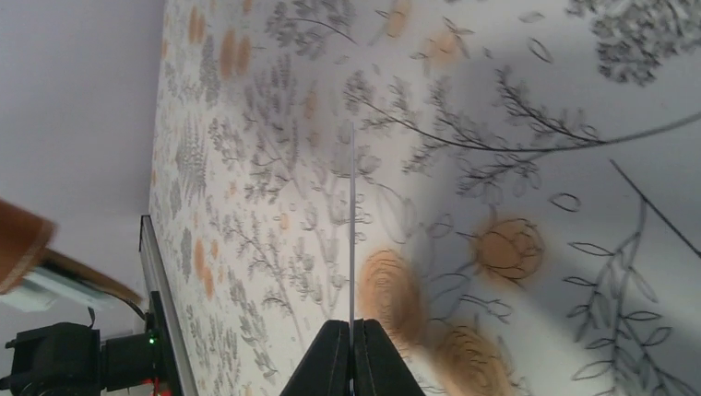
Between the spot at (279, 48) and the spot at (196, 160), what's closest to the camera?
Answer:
spot at (279, 48)
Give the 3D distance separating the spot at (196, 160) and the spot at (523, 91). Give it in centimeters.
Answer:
36
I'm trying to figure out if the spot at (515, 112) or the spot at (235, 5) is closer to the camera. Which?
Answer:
spot at (515, 112)
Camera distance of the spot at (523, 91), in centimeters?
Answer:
10
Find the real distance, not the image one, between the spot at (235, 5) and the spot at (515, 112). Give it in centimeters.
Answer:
27
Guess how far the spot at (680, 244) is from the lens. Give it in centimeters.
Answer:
8
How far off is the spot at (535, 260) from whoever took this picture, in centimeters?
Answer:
10
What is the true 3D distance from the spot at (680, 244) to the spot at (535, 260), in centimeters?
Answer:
3
